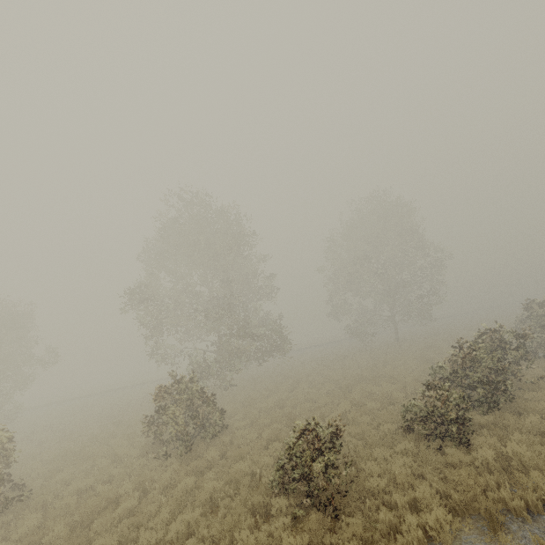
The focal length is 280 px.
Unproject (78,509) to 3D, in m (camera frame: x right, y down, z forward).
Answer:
(-6.15, 7.53, 8.79)

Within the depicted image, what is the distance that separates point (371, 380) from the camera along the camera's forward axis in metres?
17.9

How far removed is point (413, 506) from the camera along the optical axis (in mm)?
6706

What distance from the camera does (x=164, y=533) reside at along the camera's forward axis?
23.9ft

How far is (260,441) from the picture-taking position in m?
11.3

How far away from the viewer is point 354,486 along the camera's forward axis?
7197mm

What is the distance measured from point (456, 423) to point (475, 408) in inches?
147

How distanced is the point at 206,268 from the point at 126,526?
835 inches

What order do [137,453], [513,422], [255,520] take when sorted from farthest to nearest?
[137,453] > [513,422] > [255,520]

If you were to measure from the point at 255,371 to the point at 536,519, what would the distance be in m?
29.9

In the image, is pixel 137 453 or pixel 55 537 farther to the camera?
pixel 137 453

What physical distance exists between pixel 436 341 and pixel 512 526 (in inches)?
1107

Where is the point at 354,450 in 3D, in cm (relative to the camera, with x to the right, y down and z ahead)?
(292, 635, 1001)

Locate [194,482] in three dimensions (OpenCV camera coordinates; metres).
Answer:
(-2.66, 7.13, 9.46)

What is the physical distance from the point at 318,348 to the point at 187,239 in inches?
1193

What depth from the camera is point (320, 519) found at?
21.5ft

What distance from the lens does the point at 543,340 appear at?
16.4m

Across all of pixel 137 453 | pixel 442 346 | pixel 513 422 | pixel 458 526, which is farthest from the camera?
pixel 442 346

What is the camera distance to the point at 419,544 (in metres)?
5.46

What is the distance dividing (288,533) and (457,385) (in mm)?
8447

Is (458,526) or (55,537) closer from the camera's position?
(458,526)

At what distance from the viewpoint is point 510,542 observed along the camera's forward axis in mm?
5236
